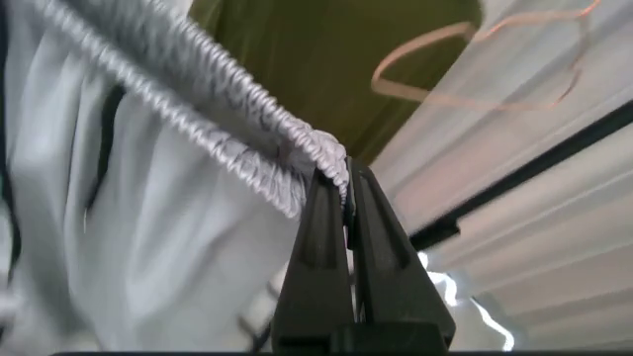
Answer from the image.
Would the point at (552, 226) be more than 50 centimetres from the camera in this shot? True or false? True.
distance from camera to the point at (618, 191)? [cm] 101.9 centimetres.
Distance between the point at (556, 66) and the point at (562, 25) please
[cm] 11.3 centimetres.
